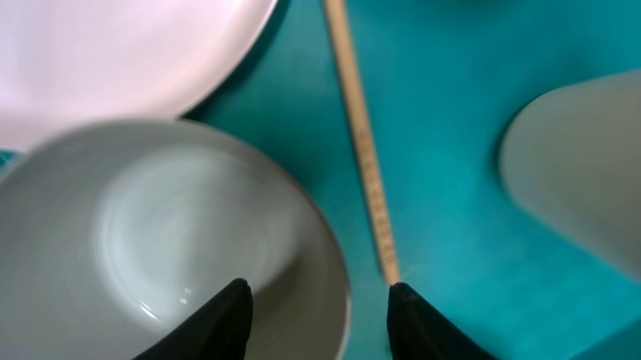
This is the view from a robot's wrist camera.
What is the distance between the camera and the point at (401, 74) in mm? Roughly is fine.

About 136 millimetres

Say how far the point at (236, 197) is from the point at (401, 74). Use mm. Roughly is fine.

About 86 millimetres

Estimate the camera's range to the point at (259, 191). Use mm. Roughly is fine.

About 137 millimetres

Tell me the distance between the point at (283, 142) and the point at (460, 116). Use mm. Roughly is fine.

About 77 millimetres

